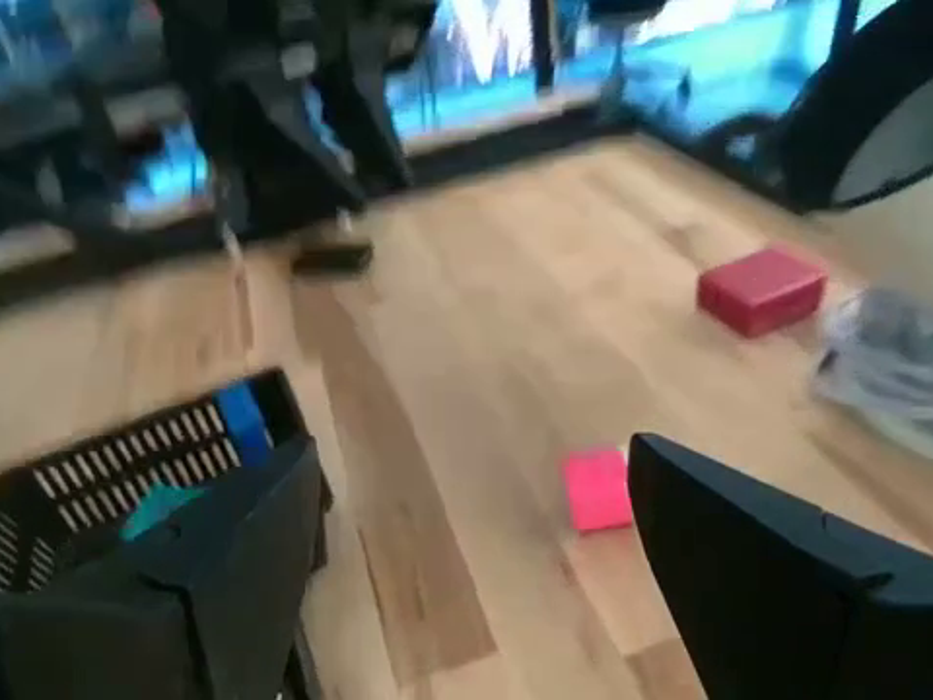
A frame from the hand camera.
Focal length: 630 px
> Passing an item from the spot of the red charger block at <760, 292> to the spot of the pink block at <593, 469>, which image direction does it move: right or left?
left
> Which half of the photo, left or right, would you crop off to keep the red charger block at <760, 292>?
left
